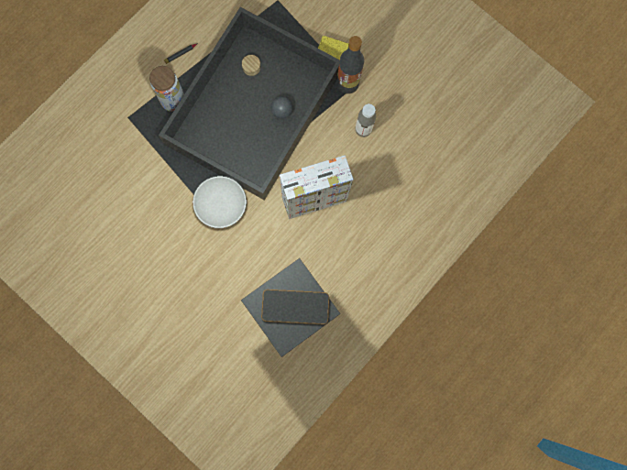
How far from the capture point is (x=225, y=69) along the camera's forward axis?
1.736m

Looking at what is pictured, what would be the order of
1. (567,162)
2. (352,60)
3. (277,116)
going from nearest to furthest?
(352,60) < (277,116) < (567,162)

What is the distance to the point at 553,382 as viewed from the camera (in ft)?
8.116

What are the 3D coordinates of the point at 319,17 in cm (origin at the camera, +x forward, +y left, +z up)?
(177.3, -1.6, 58.7)

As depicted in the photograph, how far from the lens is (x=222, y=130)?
67.12 inches

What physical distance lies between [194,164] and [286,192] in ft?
1.146

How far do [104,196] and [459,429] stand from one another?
1565 millimetres

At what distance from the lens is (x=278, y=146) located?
5.579 feet

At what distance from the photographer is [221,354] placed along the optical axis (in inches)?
63.06

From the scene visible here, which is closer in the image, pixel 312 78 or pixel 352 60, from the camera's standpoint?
pixel 352 60

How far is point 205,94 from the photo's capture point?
5.649 ft

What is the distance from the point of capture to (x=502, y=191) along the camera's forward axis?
5.561 feet

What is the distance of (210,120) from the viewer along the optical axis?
1709mm

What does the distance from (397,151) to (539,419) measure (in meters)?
1.335

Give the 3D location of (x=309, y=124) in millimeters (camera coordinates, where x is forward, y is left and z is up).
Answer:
(1708, 11, 290)

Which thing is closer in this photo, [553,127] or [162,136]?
[162,136]

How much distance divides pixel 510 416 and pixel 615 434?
0.402 metres
